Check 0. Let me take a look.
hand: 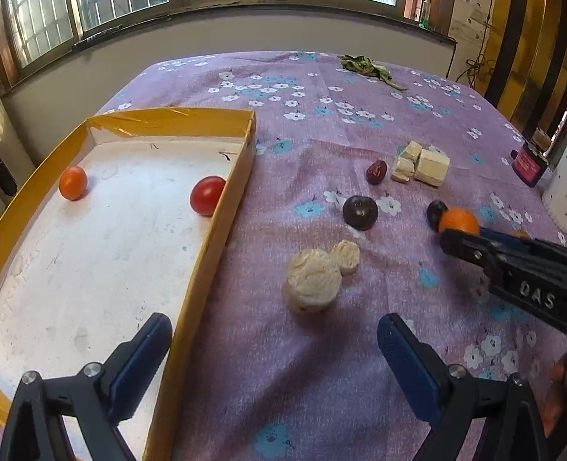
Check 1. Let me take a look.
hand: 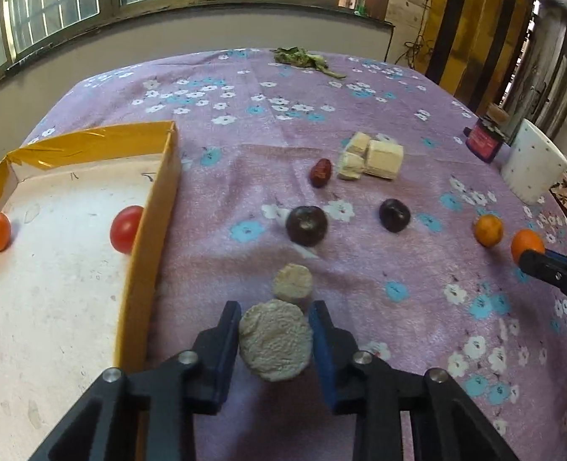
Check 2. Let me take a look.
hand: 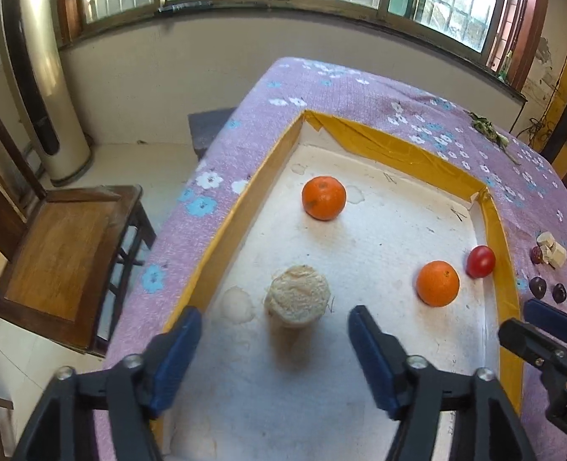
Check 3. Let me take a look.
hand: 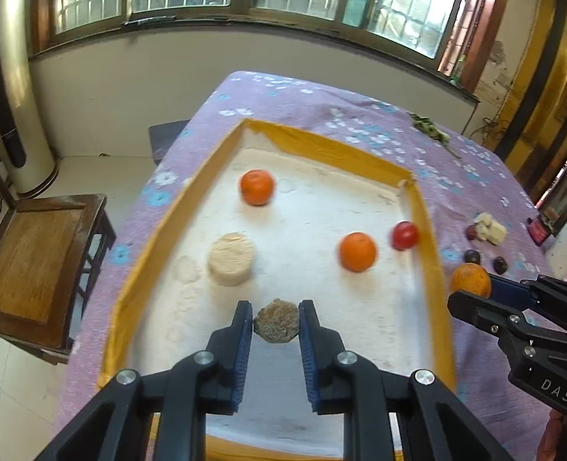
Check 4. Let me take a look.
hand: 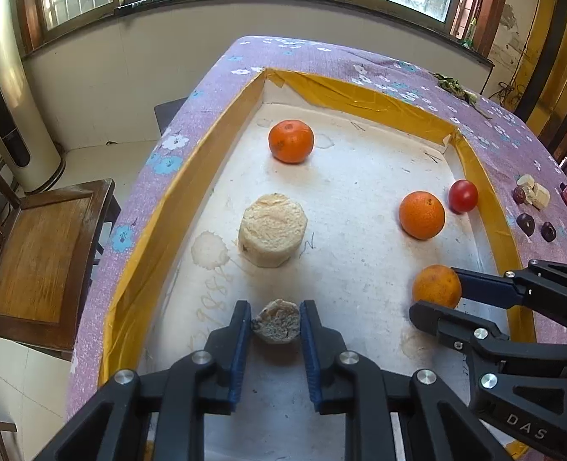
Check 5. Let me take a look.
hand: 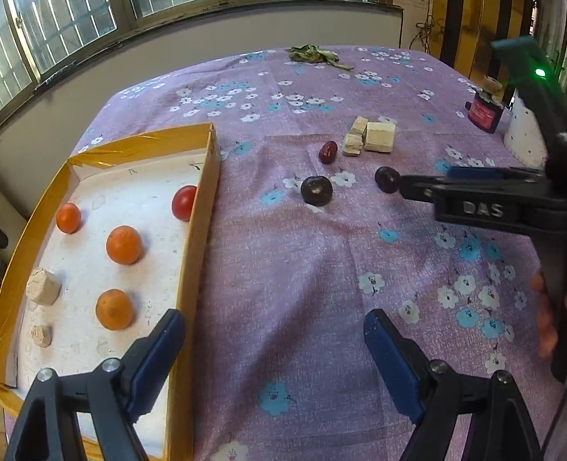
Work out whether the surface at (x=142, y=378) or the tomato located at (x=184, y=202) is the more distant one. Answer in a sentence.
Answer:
In this photo, of the surface at (x=142, y=378) and the tomato located at (x=184, y=202), the more distant one is the tomato located at (x=184, y=202).
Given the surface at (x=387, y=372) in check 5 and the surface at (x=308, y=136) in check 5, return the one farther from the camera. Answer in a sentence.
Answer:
Of the surface at (x=387, y=372) in check 5 and the surface at (x=308, y=136) in check 5, the one farther from the camera is the surface at (x=308, y=136) in check 5.
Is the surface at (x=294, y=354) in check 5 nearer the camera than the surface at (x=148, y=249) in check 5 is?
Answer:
yep
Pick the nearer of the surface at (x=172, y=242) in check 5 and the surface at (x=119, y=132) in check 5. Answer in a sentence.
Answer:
In the comparison between the surface at (x=172, y=242) in check 5 and the surface at (x=119, y=132) in check 5, the closer to the camera is the surface at (x=172, y=242) in check 5.
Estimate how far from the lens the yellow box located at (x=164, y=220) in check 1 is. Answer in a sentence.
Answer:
The camera sees the yellow box located at (x=164, y=220) in check 1 at a depth of 15.6 cm.
